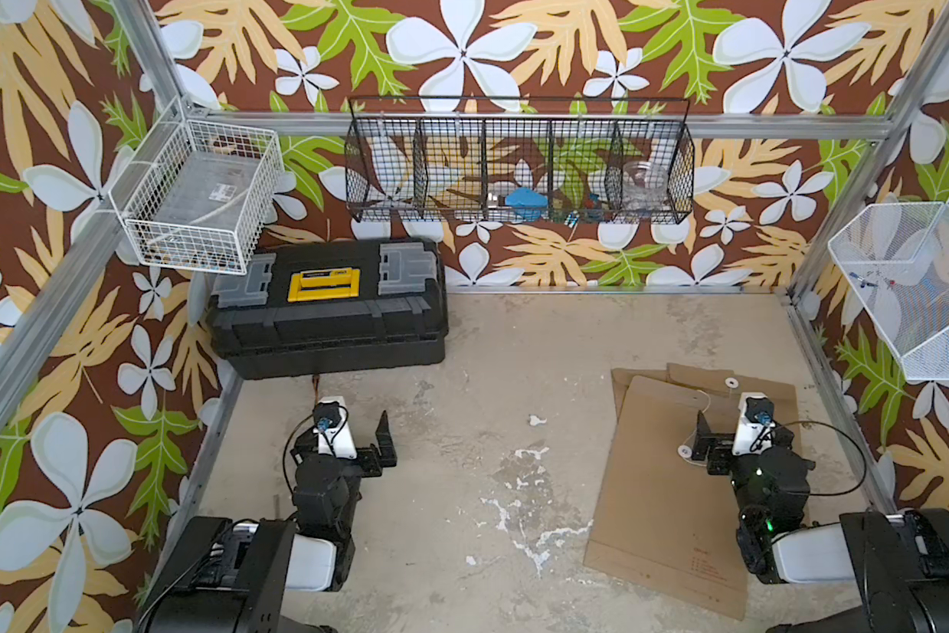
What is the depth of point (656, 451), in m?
0.980
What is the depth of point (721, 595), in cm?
83.5
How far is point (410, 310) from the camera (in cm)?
96.8
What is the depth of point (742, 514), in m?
0.766
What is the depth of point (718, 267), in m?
1.225
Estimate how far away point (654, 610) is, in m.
0.827
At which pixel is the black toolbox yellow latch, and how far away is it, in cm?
(322, 306), 97.7 cm
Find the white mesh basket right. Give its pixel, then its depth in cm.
(915, 266), 90.5 cm
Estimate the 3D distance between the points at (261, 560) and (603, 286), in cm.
96.1
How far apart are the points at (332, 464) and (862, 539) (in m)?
0.577
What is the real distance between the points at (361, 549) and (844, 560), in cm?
65.2
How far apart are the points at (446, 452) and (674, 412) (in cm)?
42.0
